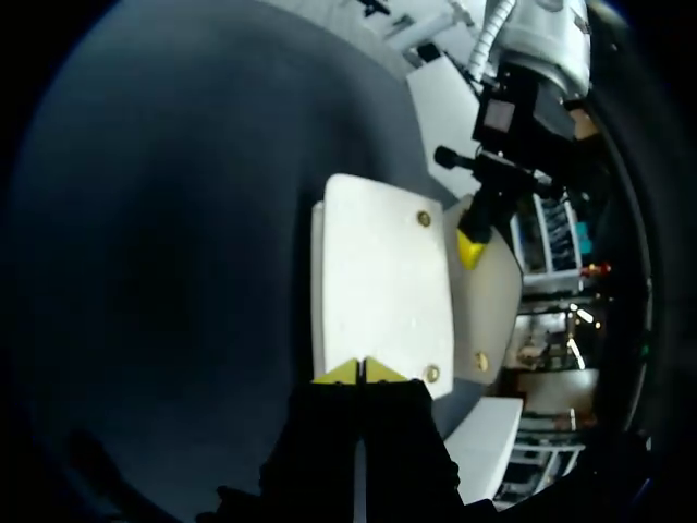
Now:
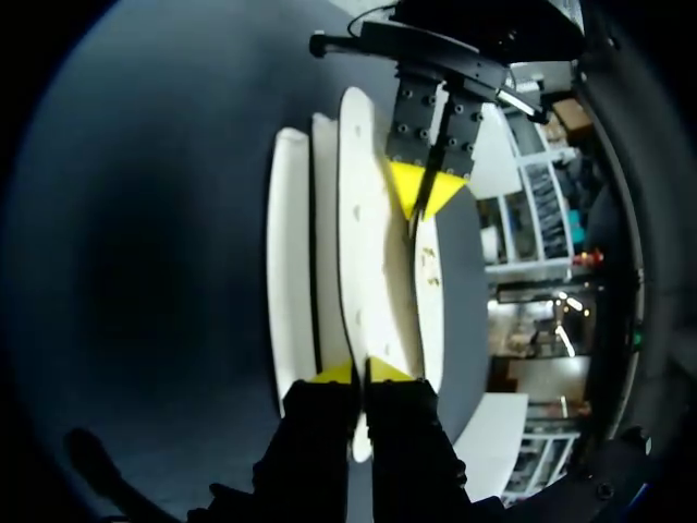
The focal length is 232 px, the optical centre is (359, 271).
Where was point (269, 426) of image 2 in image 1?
[287, 382]
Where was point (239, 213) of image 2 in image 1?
[276, 237]
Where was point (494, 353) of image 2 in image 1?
[505, 366]
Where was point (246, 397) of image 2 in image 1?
[274, 358]
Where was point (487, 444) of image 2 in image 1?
[478, 440]
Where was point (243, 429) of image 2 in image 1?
[269, 382]
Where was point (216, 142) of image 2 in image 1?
[258, 188]
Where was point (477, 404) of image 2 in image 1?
[473, 406]
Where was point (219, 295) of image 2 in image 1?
[263, 289]
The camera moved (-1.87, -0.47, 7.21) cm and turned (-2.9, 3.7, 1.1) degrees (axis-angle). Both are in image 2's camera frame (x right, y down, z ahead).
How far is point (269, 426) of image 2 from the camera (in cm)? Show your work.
In image 1: (287, 382)
Lens distortion: too large to triangulate
Depth ≈ 11.3 cm
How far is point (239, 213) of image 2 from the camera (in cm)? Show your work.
In image 1: (276, 237)
Lens distortion: too large to triangulate
Depth ≈ 11.7 cm
